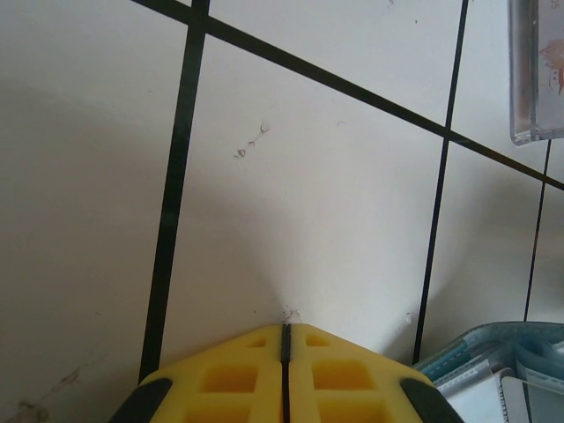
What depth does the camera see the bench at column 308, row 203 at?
9.6 cm

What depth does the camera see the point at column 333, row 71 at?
9.7 cm

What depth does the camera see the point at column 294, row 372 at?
6.6 cm

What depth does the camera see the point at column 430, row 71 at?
12.2 cm

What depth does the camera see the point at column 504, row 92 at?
15.5 cm

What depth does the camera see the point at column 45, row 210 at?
6.1 cm

